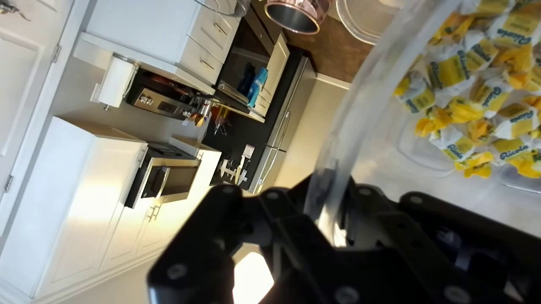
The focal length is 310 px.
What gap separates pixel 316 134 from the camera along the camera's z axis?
139.88 inches

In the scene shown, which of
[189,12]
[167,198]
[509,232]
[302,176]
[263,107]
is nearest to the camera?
[509,232]

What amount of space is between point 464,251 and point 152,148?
232.2cm

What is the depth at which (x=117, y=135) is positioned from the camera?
1.86 metres

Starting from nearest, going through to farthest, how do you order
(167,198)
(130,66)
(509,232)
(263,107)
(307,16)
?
(509,232)
(307,16)
(130,66)
(167,198)
(263,107)

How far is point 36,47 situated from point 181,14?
69.9 cm

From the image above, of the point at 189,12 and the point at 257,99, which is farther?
the point at 257,99

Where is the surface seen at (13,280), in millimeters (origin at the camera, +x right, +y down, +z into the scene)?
(-1378, 683, 1655)

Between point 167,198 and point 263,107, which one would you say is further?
point 263,107

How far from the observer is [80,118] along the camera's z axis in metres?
1.83

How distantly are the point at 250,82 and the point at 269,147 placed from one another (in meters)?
0.82

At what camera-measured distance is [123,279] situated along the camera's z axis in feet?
7.17

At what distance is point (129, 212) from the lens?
2.09 m

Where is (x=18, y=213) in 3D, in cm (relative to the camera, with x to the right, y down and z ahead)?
(-136.2, 32.4, 166.8)

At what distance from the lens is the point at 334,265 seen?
0.08 metres

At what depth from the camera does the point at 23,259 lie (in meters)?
1.65

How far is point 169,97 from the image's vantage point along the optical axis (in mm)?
2380

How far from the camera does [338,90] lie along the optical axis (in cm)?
354.8

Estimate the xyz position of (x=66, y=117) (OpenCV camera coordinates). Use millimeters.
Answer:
(-1159, -201, 1744)

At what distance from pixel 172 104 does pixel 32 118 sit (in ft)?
3.26

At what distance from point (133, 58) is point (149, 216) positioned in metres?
1.20

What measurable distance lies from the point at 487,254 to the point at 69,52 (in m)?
2.00
